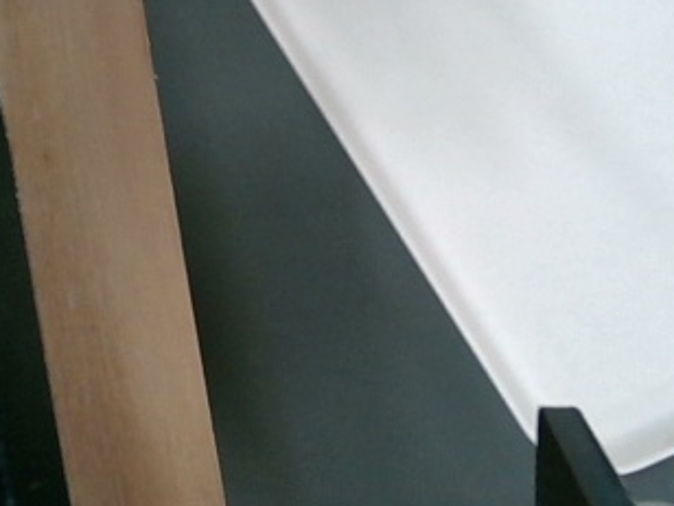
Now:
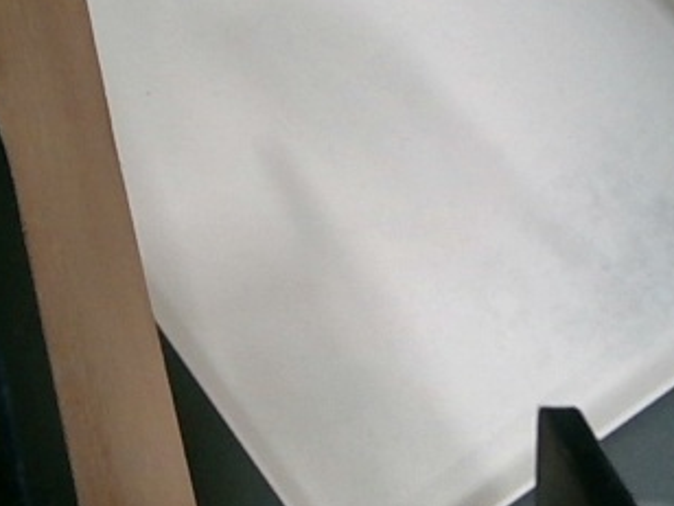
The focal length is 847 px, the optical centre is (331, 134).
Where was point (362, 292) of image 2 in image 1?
[607, 179]
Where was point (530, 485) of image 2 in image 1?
out of view
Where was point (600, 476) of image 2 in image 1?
on the gripper
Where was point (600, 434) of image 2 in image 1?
out of view
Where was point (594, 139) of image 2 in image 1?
out of view
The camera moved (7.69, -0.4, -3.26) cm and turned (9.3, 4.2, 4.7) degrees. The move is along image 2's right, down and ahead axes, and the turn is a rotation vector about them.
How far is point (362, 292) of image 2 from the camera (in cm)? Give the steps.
Same point in image 1: (607, 179)
Lens distortion: small
Without the rotation = (607, 179) rotated by (-9.3, -4.2, -4.7) degrees = (553, 296)
Disparity in x = 553 - 362 = 191 px
Pixels from centre = 553 - 331 = 222 px
Depth = (focal length * move right - pixels from centre * move ahead) / disparity = (847 * 7.69 - 222 * (-3.26)) / 191 = (6513.43 - (-723.72)) / 191 = 7237.15 / 191 = 37.9 cm
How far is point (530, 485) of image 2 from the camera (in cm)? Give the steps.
Same point in image 1: out of view, so can't triangulate
Estimated depth: about 34.6 cm
